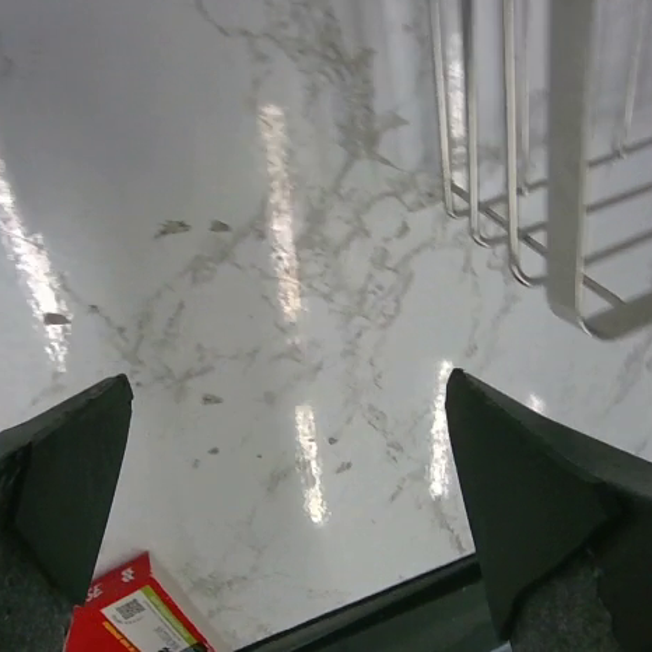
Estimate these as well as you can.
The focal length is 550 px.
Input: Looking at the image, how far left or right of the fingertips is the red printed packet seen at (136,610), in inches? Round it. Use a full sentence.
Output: The horizontal offset in the image from the tool tip to the red printed packet seen at (136,610) is 3 in left.
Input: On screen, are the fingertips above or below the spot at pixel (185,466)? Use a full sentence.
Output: In the image, the fingertips are above the spot at pixel (185,466).
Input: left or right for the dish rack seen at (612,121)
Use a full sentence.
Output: To grasp the dish rack seen at (612,121), the jaws have to slide right.
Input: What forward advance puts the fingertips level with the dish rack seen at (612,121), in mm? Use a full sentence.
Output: Along where the gripper points, the separation between its tips and the dish rack seen at (612,121) is 182 mm.
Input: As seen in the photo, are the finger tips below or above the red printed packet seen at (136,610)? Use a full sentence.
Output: In the photo, the finger tips are above the red printed packet seen at (136,610).
